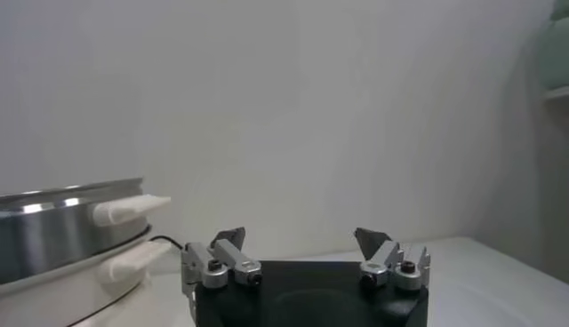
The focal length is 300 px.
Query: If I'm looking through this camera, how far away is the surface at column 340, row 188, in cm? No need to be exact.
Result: 65 centimetres.
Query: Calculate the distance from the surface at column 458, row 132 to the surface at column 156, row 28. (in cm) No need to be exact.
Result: 71 centimetres.
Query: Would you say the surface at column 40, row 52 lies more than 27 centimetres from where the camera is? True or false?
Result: True.
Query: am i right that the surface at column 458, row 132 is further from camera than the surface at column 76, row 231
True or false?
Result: True.
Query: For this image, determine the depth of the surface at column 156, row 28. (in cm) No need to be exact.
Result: 66 centimetres.
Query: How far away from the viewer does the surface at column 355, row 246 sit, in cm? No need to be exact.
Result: 65 centimetres.
